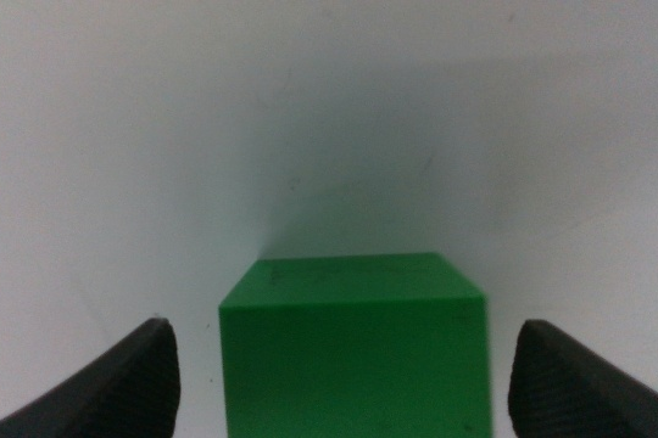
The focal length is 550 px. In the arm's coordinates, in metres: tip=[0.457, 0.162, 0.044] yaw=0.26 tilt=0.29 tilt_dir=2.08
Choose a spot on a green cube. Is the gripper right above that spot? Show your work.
Green cube: at (355, 357)
Going straight down, the gripper lands at: (344, 364)
Gap right in the image ≈ 0.002 m
Gap up in the image ≈ 0.007 m
Image right, in the arm's axes = (cos(yaw), sin(yaw)) = (cos(0.26), sin(0.26)) = (0.966, 0.257)
Image up, in the arm's axes = (-sin(yaw), cos(yaw)) = (-0.257, 0.966)
Move = gap right * image right + gap up * image up = 0.002 * (0.966, 0.257) + 0.007 * (-0.257, 0.966) = (0.000, 0.007) m
Target = tip + move = (0.457, 0.162) + (0.000, 0.007) = (0.457, 0.169) m
Distance to move = sqrt(0.000^2 + 0.007^2) = 0.007 m
Lined up (within 0.02 m)? 0.007 < 0.02, so yes
